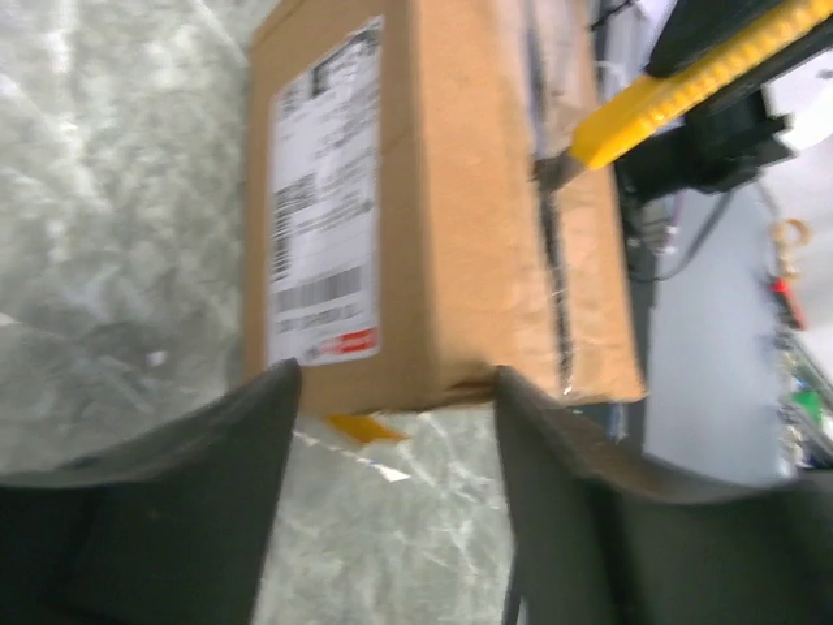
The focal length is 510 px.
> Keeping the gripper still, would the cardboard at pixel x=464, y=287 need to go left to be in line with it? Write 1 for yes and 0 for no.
1
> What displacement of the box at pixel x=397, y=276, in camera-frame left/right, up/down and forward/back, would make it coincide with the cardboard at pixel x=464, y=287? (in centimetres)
Right by 2.0 centimetres, down by 0.3 centimetres and back by 0.1 centimetres
